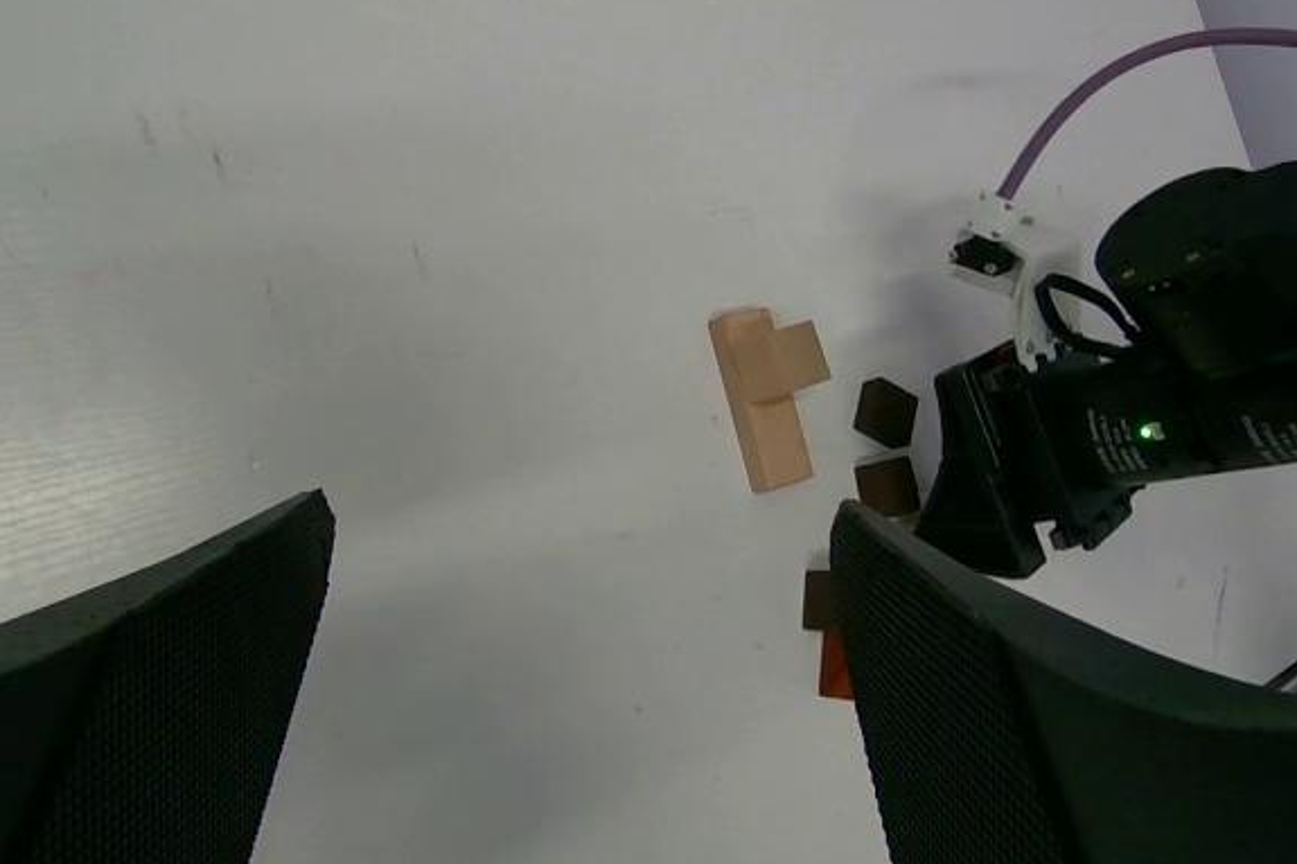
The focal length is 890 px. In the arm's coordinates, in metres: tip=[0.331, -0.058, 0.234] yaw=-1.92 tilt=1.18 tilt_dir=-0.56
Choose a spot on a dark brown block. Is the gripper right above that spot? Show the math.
Dark brown block: at (887, 411)
Where the gripper would land: (344, 575)
Error right in the image ≈ 0.280 m
Error up in the image ≈ 0.097 m
Image right, in the arm's axes = (cos(yaw), sin(yaw)) = (cos(-1.92), sin(-1.92)) = (-0.342, -0.940)
Image up, in the arm's axes = (-sin(yaw), cos(yaw)) = (0.940, -0.342)
Move = error right × image right + error up × image up = 0.280 × (-0.342, -0.940) + 0.097 × (0.940, -0.342) = (-0.005, -0.296) m
Target = tip + move = (0.331, -0.058) + (-0.005, -0.296) = (0.326, -0.354) m
Length of the move = √((-0.005)² + (-0.296)²) = 0.296 m
Lined up (within 0.02 m)? 0.296 ≥ 0.02, so no
